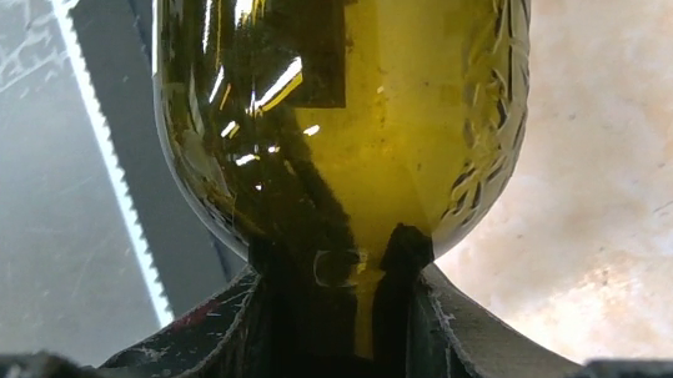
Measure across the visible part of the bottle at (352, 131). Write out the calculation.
Real size ≈ 6.8 cm
Opposite edges: (161, 131), (523, 131)
Size in the image = 523 - 161 = 362 px
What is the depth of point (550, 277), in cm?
30.2
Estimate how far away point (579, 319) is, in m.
0.297
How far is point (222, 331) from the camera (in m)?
0.081
